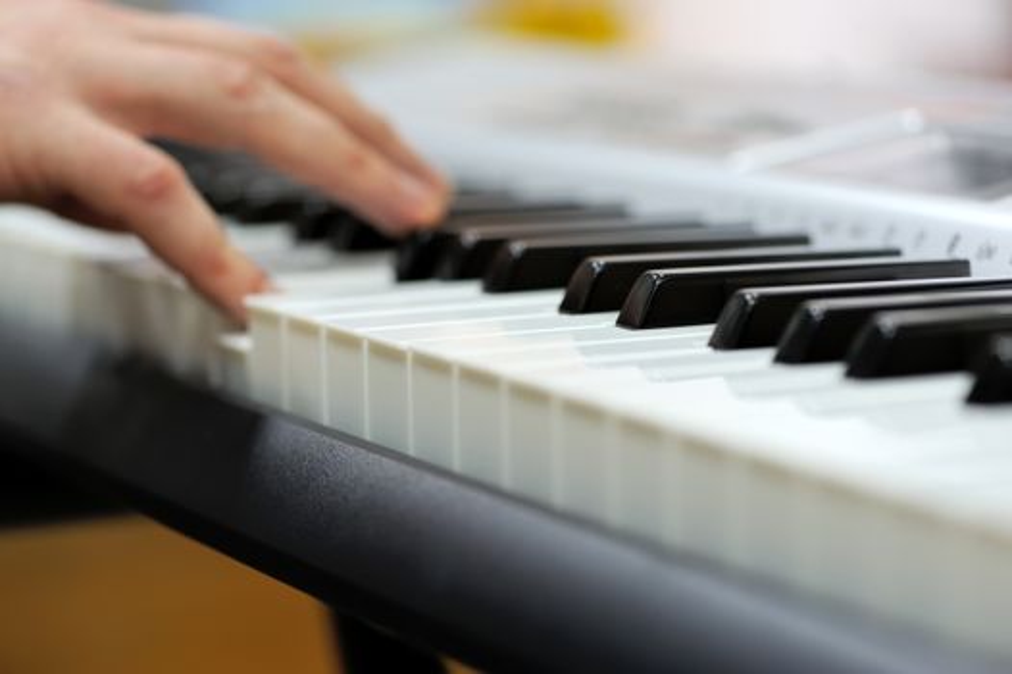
<question>Depth to the black piano key at [726, 280], please.
(A) 57.7cm
(B) 88.3cm</question>
<answer>(A)</answer>
<question>Depth to the white piano key at [233, 362], please.
(A) 44.1cm
(B) 63.1cm</question>
<answer>(B)</answer>
